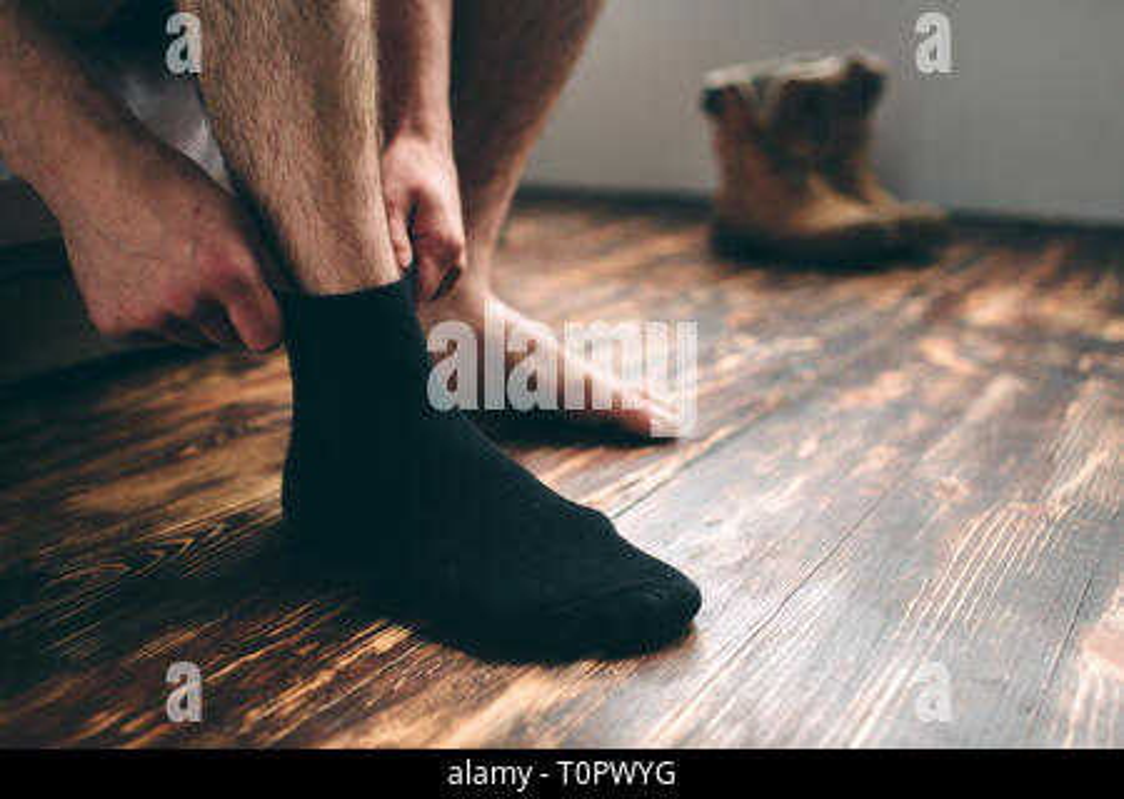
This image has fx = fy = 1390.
Query: what is distance of the surface at (305, 146) to the camera
(1) 5.1 m
(2) 1.4 m
(3) 0.7 m
(4) 2.7 m
Result: (3)
Query: Please give distance of the tan work boot at (785, 168) from the black sock at (448, 498).
(1) 0.6 m
(2) 2.1 m
(3) 1.1 m
Result: (3)
Query: How far is the surface at (650, 118) away from the surface at (113, 183)?
(1) 1.7 m
(2) 1.1 m
Result: (1)
Query: Not the pixel distance, the real one: how far is the surface at (305, 146) from the surface at (693, 181)?
(1) 0.9 m
(2) 6.1 m
(3) 3.2 m
(4) 1.7 m
Result: (4)
Query: checking depth order, the surface at (693, 181) or the tan work boot at (785, 168) nearer the camera?
(1) the tan work boot at (785, 168)
(2) the surface at (693, 181)
Result: (1)
Query: Depth of the black sock from the viewer?
(1) 0.5 m
(2) 0.8 m
Result: (2)
